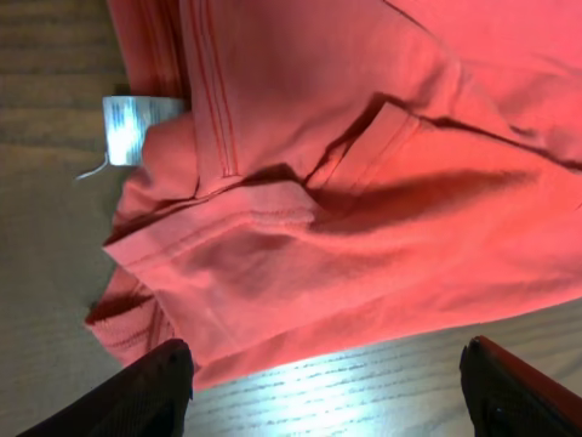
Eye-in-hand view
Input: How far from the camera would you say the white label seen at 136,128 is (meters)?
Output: Approximately 0.188 m.
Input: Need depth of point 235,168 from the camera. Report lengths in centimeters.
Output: About 19.2 cm.
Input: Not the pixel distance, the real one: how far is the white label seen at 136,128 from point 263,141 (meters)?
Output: The distance is about 0.058 m.
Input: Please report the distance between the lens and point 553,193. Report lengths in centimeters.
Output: It's roughly 22.1 cm from the lens.
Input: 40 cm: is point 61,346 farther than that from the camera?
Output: Nope
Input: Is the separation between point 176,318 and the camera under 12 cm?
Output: Nope
